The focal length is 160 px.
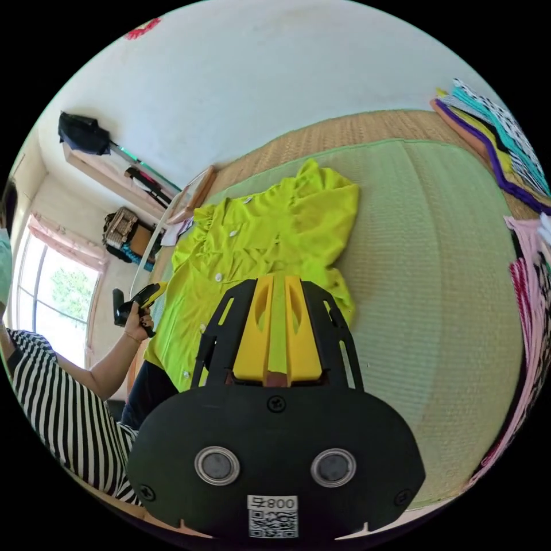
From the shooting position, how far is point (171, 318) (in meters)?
0.459

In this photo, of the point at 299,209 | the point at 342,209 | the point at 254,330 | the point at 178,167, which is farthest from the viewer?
the point at 178,167

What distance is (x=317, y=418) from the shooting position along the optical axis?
4.0 centimetres

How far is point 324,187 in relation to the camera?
0.901 feet

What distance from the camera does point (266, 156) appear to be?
19.83 inches

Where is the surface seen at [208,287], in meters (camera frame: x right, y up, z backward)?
(-0.169, -0.020, -0.392)

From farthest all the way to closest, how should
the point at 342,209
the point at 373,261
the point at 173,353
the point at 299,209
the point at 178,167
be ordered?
the point at 178,167 > the point at 173,353 > the point at 299,209 > the point at 342,209 > the point at 373,261

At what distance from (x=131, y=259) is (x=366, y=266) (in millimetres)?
2754

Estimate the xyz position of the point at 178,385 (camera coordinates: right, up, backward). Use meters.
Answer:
(-0.245, -0.269, -0.314)

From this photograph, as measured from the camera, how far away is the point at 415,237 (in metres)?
0.167

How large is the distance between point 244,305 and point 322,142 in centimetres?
51.8

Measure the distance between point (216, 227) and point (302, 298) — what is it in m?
0.470

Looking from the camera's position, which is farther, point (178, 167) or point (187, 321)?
point (178, 167)

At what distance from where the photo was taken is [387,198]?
20.8 cm

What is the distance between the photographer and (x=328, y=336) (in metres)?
0.073

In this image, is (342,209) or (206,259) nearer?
(342,209)

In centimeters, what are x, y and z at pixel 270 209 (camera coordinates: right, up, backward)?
(-0.8, 16.6, -35.5)

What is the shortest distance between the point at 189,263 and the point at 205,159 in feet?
2.204

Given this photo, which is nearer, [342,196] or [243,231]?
[342,196]

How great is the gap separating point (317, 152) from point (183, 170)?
0.925 meters

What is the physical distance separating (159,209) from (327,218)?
2.139 metres

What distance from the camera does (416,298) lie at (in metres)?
0.149

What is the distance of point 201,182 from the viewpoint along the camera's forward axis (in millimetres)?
692
